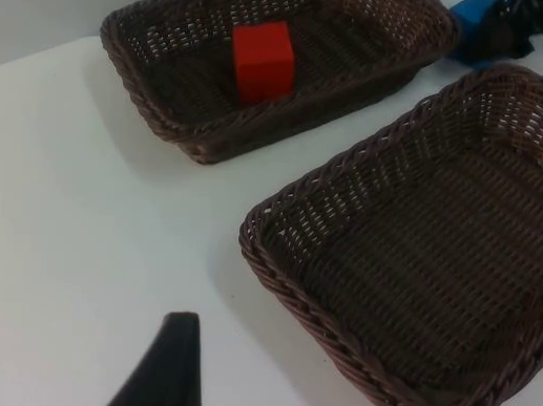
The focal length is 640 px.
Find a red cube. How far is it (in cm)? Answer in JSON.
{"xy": [264, 51], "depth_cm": 56.3}
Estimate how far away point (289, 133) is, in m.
0.581
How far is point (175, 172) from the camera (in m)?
0.573
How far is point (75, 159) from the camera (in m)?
0.591
